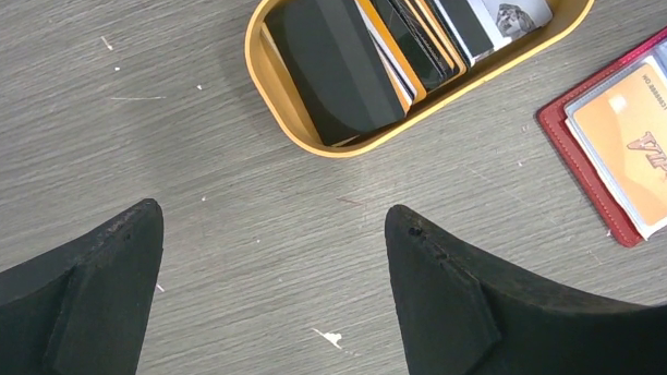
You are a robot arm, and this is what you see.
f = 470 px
Prompt: If a printed copy of the photo were rotated by 180 degrees once, where would the tan-gold credit card near (638, 130) be, left or right?
Options: right | left
Response: left

Prompt: For a person standing where the camera is and facing the same way, which hand, right or left, is farther from the red card holder near (550, 117)?
Options: left | right
Response: left

Prompt: If you had to point to where the tan-gold credit card near (638, 130) is, would you point right or left of centre?
Options: right | left
Response: right

